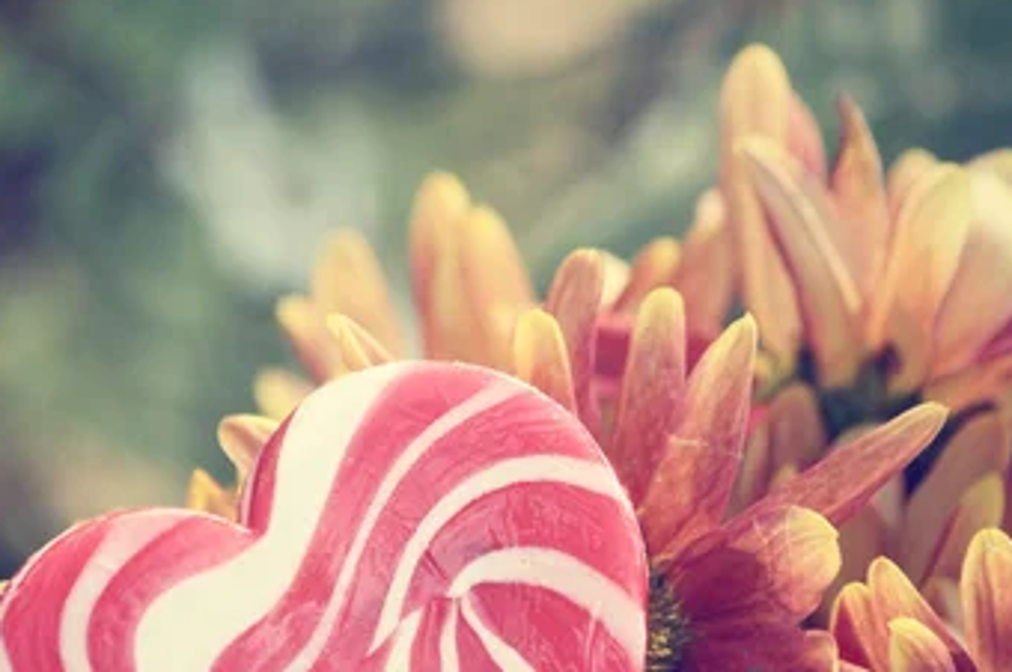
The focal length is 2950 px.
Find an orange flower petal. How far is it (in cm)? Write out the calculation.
Location: (745, 209)
Edge pixels: (745, 49), (784, 364)
Size in the image = √((784 - 745)² + (364 - 49)²) = 317 px
Physical size ≈ 3.2 cm
Depth = focal length · physical size / size in the image = 2950 · 3.2 / 317 = 29.8 cm
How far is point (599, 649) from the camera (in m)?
0.25
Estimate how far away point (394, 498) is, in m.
0.26
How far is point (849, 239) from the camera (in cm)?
29.3
